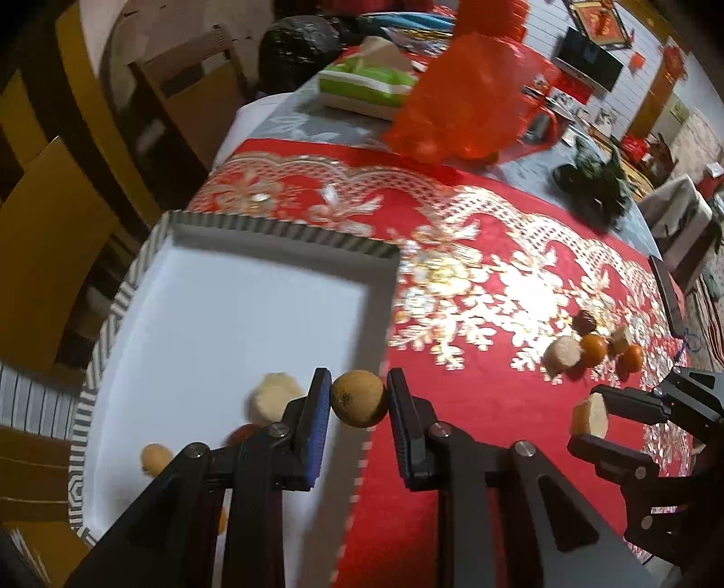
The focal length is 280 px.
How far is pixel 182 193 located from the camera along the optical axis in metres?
0.674

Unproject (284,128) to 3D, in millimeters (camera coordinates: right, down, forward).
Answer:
(-112, -264, 345)

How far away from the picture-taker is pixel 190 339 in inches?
7.71

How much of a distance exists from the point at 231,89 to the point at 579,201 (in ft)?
3.053

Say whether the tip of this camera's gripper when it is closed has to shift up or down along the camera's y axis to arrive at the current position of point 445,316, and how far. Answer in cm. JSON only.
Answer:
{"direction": "up", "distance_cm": 2.5}

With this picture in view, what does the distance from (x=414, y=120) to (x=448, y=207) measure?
113 millimetres

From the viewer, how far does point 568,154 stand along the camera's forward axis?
418 millimetres

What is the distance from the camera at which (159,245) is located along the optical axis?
0.212m

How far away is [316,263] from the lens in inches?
9.03

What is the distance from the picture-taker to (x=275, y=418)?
160mm

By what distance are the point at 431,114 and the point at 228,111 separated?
683 mm

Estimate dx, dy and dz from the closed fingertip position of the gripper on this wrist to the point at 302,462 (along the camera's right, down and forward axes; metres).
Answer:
(-0.016, 0.010, -0.061)

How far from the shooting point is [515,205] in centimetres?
29.5

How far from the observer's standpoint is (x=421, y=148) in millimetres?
295

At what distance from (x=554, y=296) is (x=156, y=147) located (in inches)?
35.56

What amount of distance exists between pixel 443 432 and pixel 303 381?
0.434 ft

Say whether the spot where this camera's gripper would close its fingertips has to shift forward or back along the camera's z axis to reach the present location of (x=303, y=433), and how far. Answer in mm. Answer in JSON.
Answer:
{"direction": "back", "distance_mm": 53}

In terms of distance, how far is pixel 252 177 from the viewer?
0.284 meters

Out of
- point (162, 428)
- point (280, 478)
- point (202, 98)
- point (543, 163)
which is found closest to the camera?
point (280, 478)

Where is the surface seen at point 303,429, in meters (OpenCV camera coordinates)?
(-0.018, 0.039, 0.080)

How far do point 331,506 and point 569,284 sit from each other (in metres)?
0.318

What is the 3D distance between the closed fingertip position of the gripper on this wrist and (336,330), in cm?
8.2

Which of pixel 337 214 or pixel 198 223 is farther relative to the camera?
pixel 337 214

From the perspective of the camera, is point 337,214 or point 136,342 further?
point 337,214

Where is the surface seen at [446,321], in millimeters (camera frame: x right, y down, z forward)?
(71, 14, 220)

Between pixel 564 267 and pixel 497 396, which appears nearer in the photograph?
pixel 497 396

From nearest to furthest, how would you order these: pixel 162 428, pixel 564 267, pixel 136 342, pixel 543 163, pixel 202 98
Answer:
1. pixel 162 428
2. pixel 136 342
3. pixel 564 267
4. pixel 543 163
5. pixel 202 98
